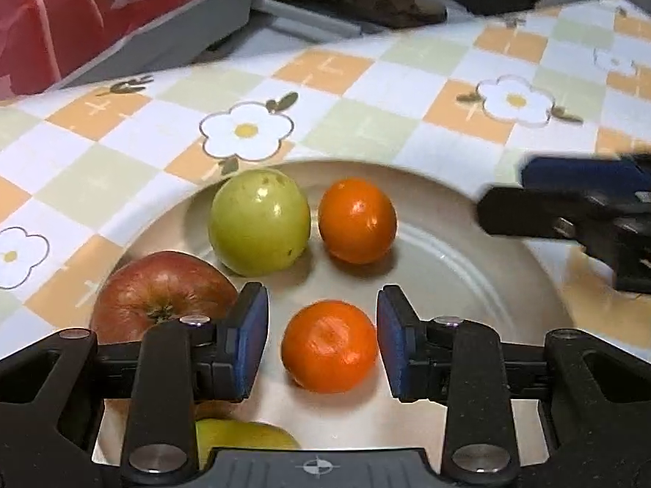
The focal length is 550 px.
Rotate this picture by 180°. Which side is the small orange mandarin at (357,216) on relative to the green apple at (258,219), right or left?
Left.
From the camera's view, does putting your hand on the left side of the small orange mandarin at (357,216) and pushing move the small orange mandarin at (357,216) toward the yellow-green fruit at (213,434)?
No.
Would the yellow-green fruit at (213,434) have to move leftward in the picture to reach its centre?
No.
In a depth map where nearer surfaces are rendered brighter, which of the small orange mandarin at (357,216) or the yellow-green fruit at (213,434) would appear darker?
The small orange mandarin.
